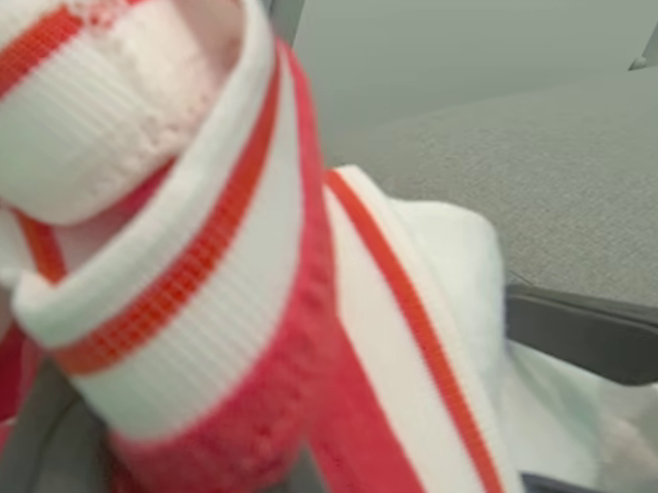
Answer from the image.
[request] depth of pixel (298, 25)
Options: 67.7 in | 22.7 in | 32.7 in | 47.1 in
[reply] 32.7 in
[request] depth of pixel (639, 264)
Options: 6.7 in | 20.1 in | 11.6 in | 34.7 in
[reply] 20.1 in
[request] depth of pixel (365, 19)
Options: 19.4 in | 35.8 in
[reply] 35.8 in
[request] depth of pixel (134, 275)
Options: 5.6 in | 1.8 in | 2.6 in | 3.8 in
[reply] 2.6 in
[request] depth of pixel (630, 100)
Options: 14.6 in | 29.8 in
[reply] 29.8 in
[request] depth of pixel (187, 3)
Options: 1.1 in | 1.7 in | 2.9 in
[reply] 2.9 in
